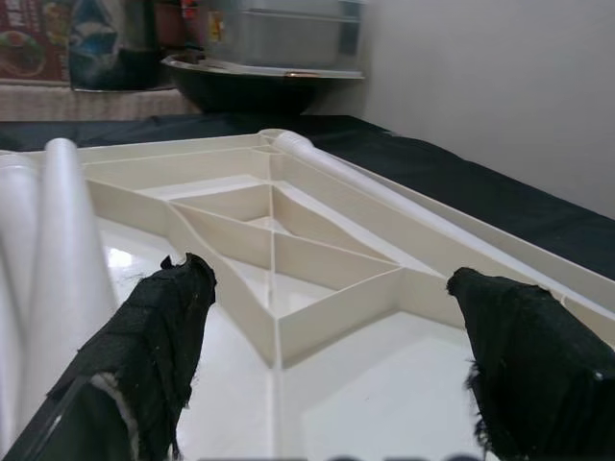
Operator: Give an estimate of the distance between the surface at (483, 301) and the surface at (11, 293). (in centimeters)
Robot: Straight line: 20.1 cm.
Operator: Which lies at the greater depth: the surface at (167, 418) or the surface at (453, 152)?
Robot: The more distant is the surface at (453, 152).
Operator: Quick check: how far is the surface at (110, 23) from the surface at (307, 433)? (in centimeters)
Robot: Somewhere around 106.8 cm.
Operator: How far is the surface at (11, 293) from where the picture was taken? (in centimeters)
Robot: 18.0 cm or so.
